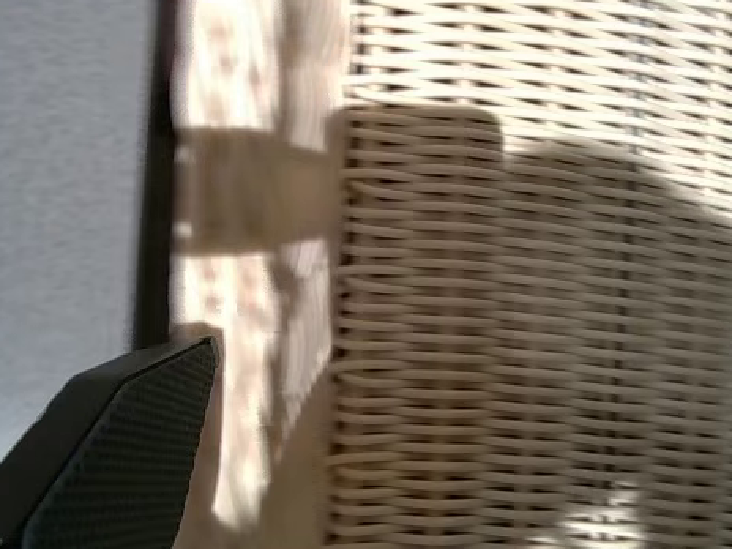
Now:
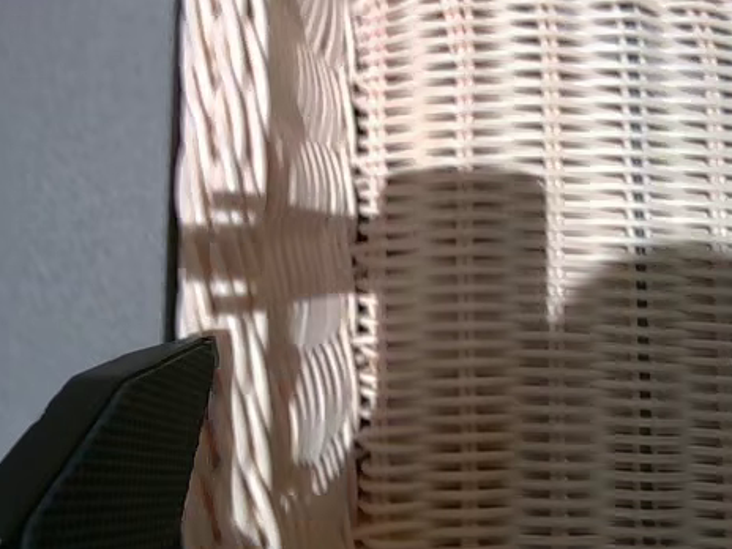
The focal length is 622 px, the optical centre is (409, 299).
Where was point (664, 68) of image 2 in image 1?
out of view
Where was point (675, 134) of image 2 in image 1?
out of view
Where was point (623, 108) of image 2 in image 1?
out of view
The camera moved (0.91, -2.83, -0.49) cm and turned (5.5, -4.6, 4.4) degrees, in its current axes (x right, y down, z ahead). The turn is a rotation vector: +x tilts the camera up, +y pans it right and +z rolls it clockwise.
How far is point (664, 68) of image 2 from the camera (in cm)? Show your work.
Same point in image 1: out of view, so can't triangulate
Depth by eye ≈ 18.7 cm
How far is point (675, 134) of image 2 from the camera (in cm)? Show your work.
Same point in image 1: out of view, so can't triangulate
Depth by eye ≈ 18.6 cm
